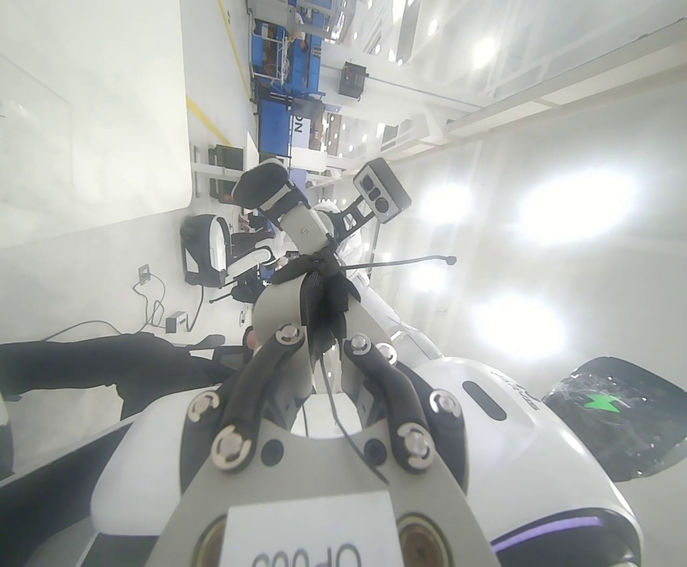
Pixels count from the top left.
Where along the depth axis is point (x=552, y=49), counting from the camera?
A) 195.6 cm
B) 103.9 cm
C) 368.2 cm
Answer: C
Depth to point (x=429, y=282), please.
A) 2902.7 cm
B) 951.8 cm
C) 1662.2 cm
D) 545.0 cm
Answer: D
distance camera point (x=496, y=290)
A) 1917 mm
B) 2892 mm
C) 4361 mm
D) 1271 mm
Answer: C
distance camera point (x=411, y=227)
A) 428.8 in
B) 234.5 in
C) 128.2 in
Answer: B
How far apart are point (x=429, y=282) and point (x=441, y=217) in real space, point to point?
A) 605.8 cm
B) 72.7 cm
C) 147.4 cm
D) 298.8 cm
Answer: C
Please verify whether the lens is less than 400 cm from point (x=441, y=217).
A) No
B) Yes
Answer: A
